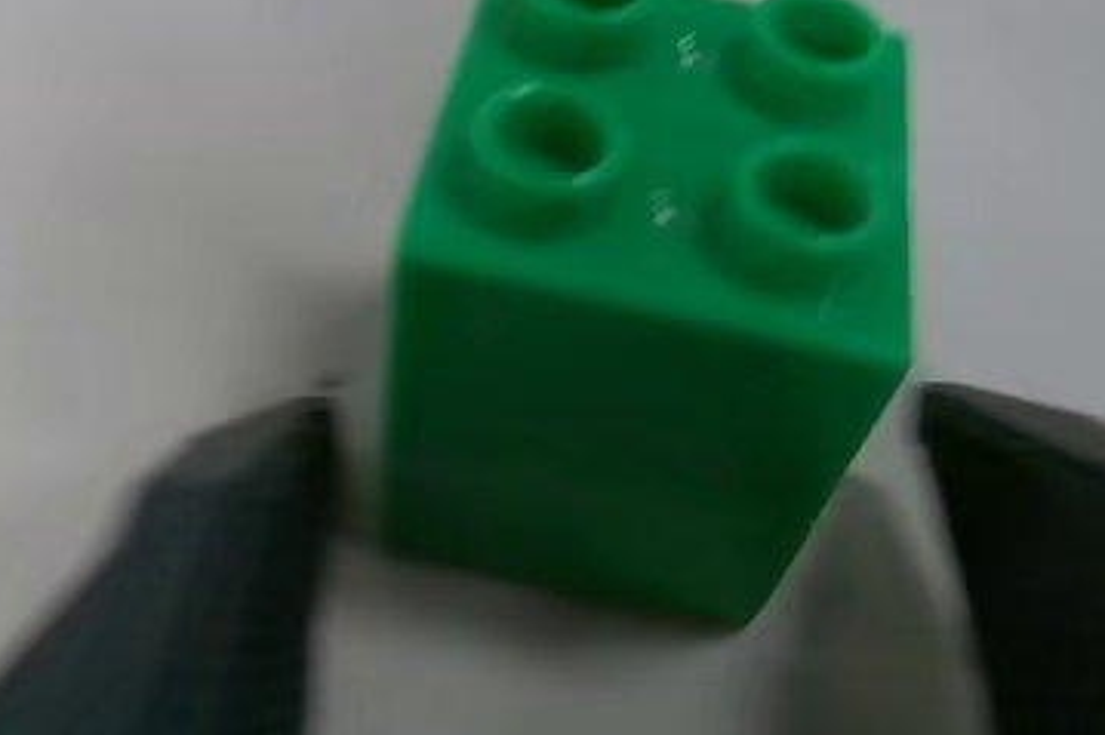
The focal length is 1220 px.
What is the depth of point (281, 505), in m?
0.084
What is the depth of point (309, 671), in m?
0.090
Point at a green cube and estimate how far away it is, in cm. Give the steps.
Location: (650, 352)
Edge pixels: (405, 228), (910, 339)
Size in the image = √((910 - 405)² + (339 - 228)²) = 517 px
Actual size ≈ 3.2 cm
Distance from the camera = focal length × actual size / size in the image = 1220 × 3.2 / 517 = 7.6 cm
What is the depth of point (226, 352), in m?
0.110
